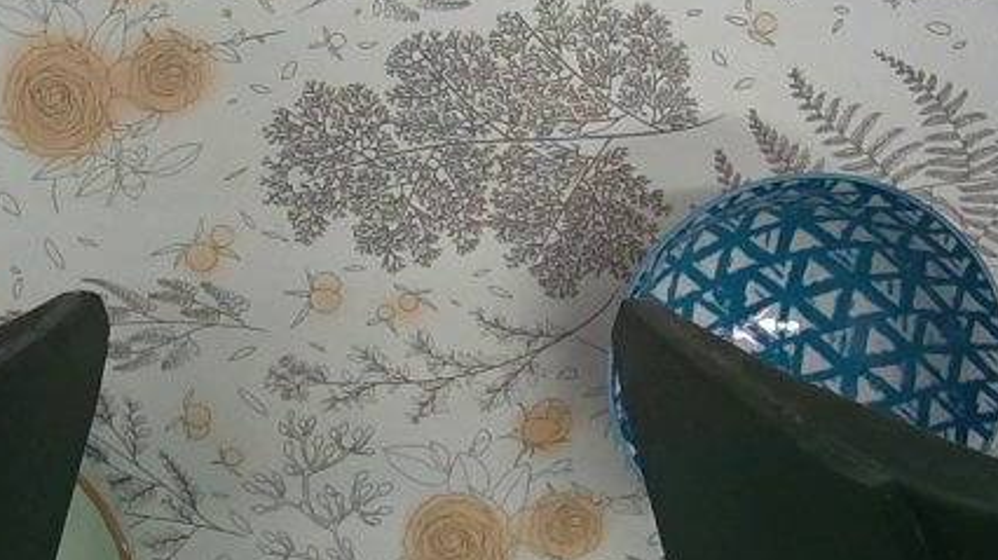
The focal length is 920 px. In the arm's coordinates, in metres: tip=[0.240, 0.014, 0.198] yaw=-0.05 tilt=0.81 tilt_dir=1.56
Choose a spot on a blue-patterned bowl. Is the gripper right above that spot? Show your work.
Blue-patterned bowl: at (830, 275)
Spot straight below the gripper: (383, 216)
Gap right in the image ~ 0.151 m
Gap up in the image ~ -0.017 m
Image right, in the arm's axes = (cos(yaw), sin(yaw)) = (cos(-0.05), sin(-0.05)) = (0.999, -0.050)
Image up, in the arm's axes = (-sin(yaw), cos(yaw)) = (0.050, 0.999)
Move = gap right * image right + gap up * image up = 0.151 * (0.999, -0.050) + (-0.017) * (0.050, 0.999) = (0.150, -0.025) m
Goal = tip + move = (0.240, 0.014) + (0.150, -0.025) = (0.390, -0.011) m
Distance to move = sqrt(0.150**2 + (-0.025)**2) = 0.152 m
Lined up (within 0.02 m)? 0.152 >= 0.02, so no
